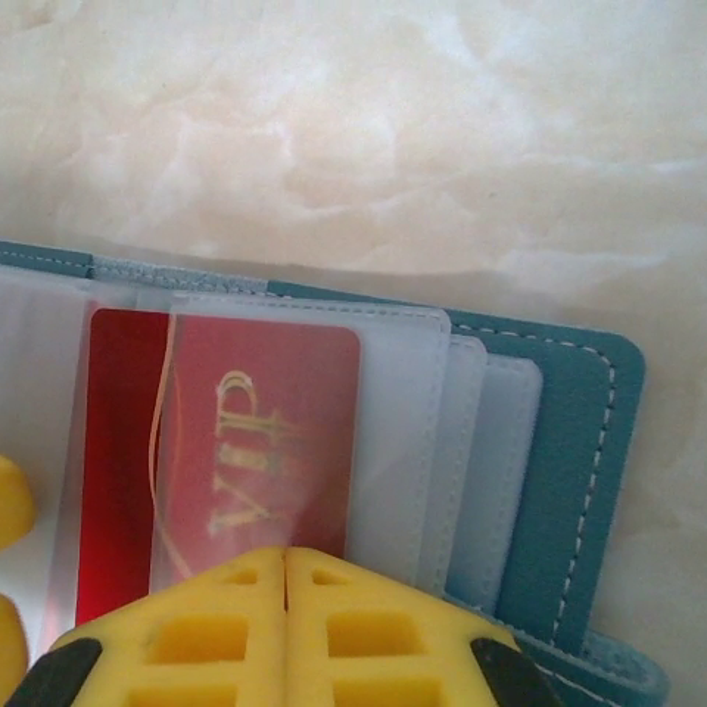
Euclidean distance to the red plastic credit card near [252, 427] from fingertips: 0.025 metres
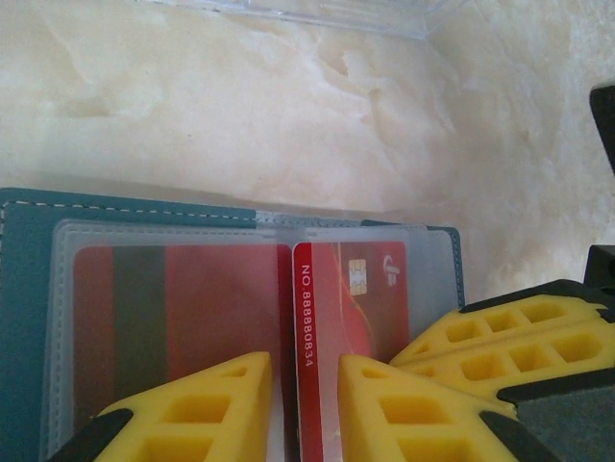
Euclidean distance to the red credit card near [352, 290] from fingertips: 0.030 metres
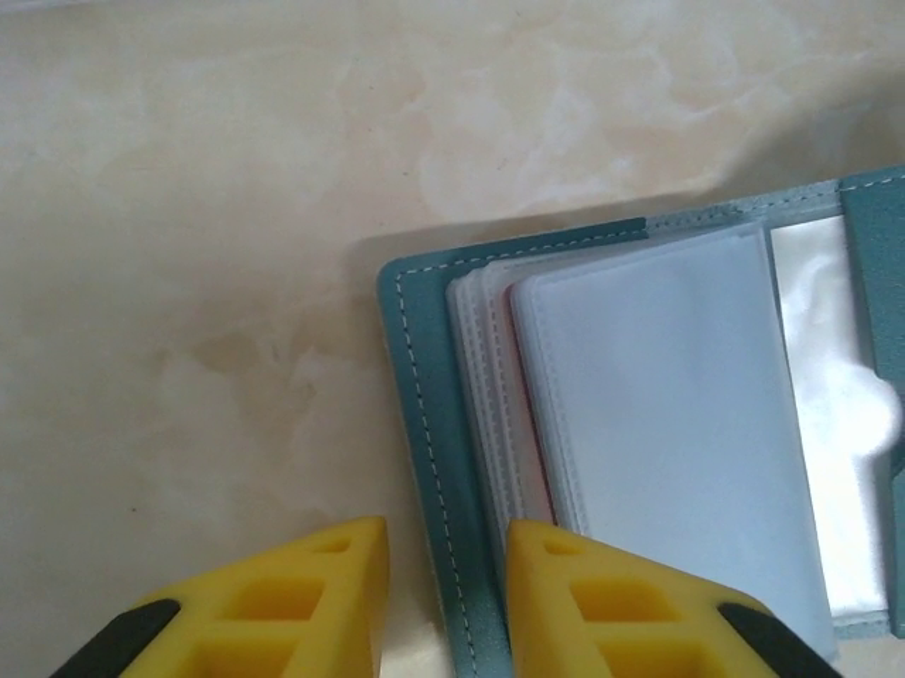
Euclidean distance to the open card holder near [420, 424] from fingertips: 0.022 metres
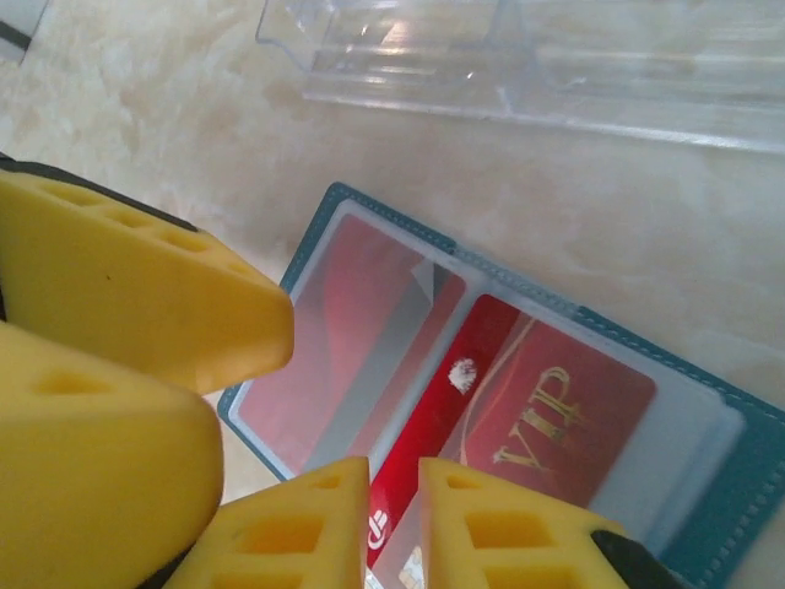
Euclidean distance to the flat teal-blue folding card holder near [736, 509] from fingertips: 0.079 metres
